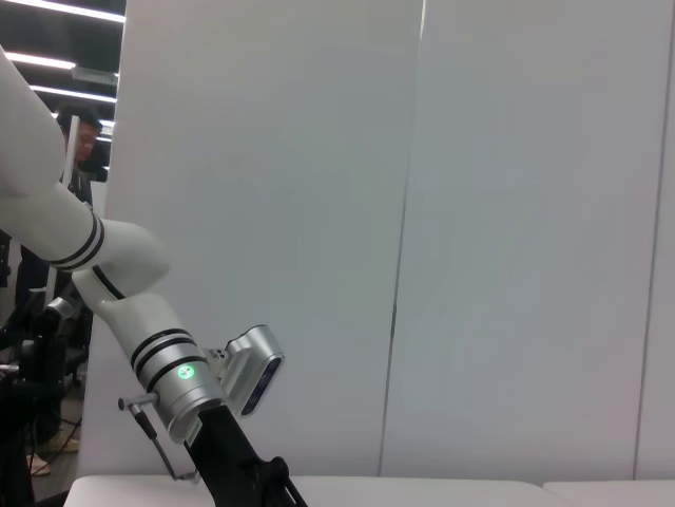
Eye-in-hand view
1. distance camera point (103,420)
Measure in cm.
Approx. 79.6 centimeters
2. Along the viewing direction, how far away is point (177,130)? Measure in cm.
Approx. 85.7 centimeters
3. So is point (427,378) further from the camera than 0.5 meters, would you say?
Yes
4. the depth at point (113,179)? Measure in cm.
Approx. 83.7 centimeters
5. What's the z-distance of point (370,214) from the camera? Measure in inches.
Approx. 36.3 inches
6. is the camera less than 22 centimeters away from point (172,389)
No
